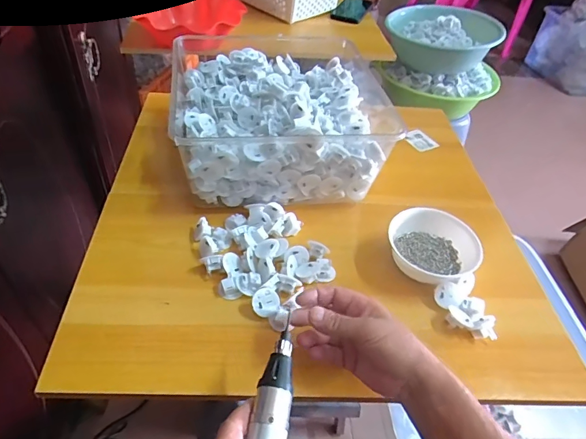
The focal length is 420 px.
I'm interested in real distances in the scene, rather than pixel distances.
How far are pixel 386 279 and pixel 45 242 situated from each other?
0.574 m

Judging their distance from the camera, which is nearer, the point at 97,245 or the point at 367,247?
the point at 97,245

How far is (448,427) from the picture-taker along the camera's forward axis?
0.371 m

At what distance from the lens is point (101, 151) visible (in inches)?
33.65

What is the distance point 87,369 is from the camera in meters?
0.427

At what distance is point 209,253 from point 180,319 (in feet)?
0.297

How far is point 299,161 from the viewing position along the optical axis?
0.556 meters

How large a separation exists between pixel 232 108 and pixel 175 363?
36.4cm

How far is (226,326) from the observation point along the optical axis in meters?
0.483

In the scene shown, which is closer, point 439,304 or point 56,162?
point 439,304

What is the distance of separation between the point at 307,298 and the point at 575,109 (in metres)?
1.814

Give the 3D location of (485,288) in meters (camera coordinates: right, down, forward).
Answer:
(0.267, 0.096, 0.604)

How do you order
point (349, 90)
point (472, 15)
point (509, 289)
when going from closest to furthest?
point (509, 289) < point (349, 90) < point (472, 15)

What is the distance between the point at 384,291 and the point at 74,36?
0.667 metres

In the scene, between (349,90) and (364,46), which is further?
(364,46)

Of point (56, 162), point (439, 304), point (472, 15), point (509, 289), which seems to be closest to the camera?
point (439, 304)

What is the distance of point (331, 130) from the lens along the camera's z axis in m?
0.594

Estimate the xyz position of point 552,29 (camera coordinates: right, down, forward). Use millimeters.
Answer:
(1073, -793, 1818)

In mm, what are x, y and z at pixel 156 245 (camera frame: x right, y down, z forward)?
(-181, 34, 547)

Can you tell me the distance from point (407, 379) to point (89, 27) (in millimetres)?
821

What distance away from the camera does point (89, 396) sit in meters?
0.410

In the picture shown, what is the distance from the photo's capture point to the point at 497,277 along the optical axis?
604 mm

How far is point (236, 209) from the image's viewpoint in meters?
0.593
